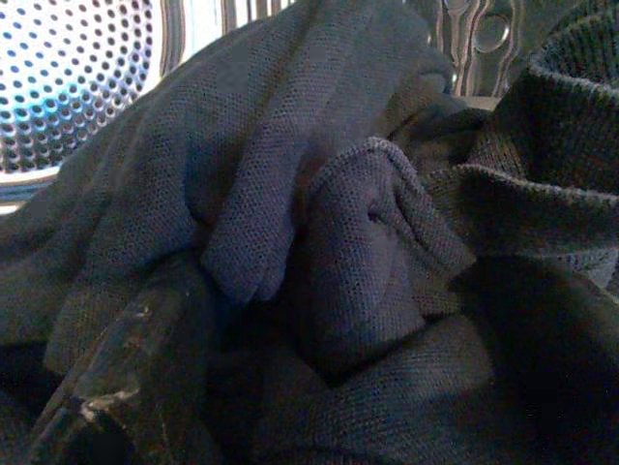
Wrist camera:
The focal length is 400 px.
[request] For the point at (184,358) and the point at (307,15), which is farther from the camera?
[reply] The point at (307,15) is further.
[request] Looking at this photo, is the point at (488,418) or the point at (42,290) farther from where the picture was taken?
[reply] I'd go with the point at (42,290).
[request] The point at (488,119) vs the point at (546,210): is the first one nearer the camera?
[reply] Nope.
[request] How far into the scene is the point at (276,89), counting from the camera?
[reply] Its depth is about 3.4 inches.
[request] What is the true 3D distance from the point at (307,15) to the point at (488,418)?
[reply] I get 3.8 inches.
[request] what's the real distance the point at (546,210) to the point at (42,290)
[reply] Somewhere around 4.6 inches.
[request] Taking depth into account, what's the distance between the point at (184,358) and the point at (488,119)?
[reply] About 3.7 inches, straight-line.
